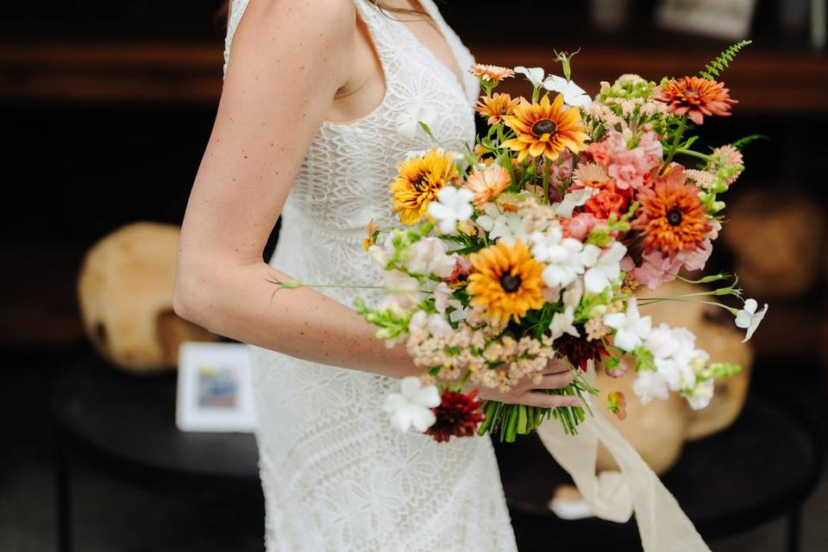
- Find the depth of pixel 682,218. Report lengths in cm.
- Close to 142.8 cm.
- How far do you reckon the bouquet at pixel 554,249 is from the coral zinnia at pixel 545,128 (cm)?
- Roughly 12.9 cm.
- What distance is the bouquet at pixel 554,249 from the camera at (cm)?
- Somewhere near 138.0 cm.
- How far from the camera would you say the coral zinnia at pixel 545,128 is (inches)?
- Around 57.3 in.
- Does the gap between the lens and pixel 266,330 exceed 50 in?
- Yes.
